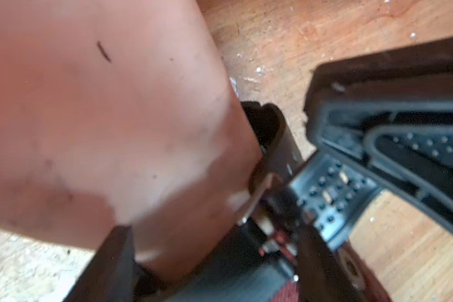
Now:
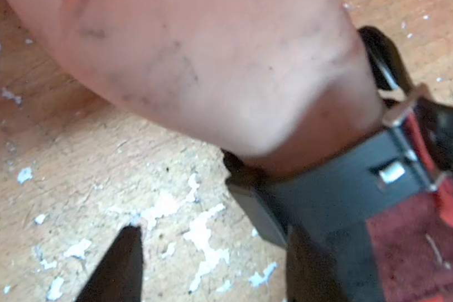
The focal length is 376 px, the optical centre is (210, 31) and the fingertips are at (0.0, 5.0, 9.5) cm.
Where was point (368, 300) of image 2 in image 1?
out of view
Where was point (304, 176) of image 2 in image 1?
[179, 292]
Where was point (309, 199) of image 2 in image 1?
out of view
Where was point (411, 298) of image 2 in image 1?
out of view
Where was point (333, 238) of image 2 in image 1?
out of view
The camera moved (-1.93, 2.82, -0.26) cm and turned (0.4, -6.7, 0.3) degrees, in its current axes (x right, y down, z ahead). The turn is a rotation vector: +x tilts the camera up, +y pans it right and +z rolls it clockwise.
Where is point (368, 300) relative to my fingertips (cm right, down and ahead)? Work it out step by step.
Match in image 1: out of view, so can't triangulate
Estimated depth ≈ 10.7 cm
Right of the camera ≈ 4.5 cm
Down from the camera ≈ 7.2 cm
Offset = (right, down, depth) - fingertips = (4.5, 7.2, 10.7) - (0.0, 5.0, 9.5) = (4.5, 2.2, 1.2) cm
Between the fingers? no
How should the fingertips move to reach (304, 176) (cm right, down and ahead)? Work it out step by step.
Match in image 1: (179, 292)
Lens distortion: small
With the camera's turn undone = (179, 292) rotated by (-0.4, 6.7, -0.3) degrees = (224, 295)
Disparity in y = 295 - 176 = 119 px
Pixels from centre = 295 - 31 = 264 px
Depth = (focal length * move down - pixels from centre * move ahead) / disparity = (376 * 2.82 - 264 * (-0.26)) / 119 = (1060.32 - (-68.64)) / 119 = 1128.96 / 119 = 9.5 cm
Right of the camera ≈ 2.4 cm
Down from the camera ≈ 3.4 cm
Offset = (right, down, depth) - fingertips = (2.4, 3.4, 9.5) - (0.0, 5.0, 9.5) = (2.4, -1.6, 0.0) cm
Between the fingers? maybe
